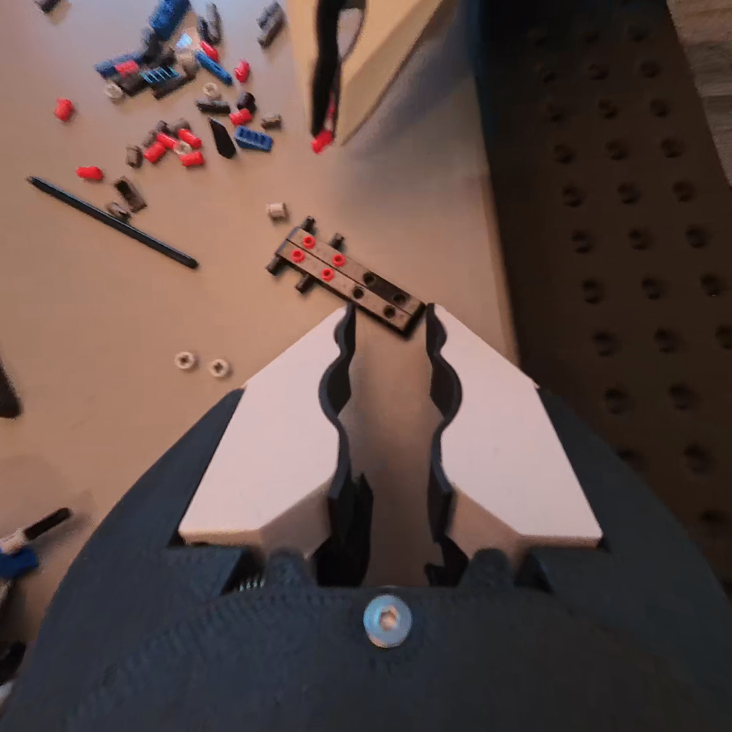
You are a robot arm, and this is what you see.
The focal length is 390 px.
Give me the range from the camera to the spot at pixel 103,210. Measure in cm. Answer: 19.4
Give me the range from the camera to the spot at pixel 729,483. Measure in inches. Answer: 5.0
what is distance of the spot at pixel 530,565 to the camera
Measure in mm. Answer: 61
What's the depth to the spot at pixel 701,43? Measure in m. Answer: 1.012
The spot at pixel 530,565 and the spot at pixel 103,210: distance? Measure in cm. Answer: 22.8
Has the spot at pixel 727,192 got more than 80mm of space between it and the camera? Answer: Yes.
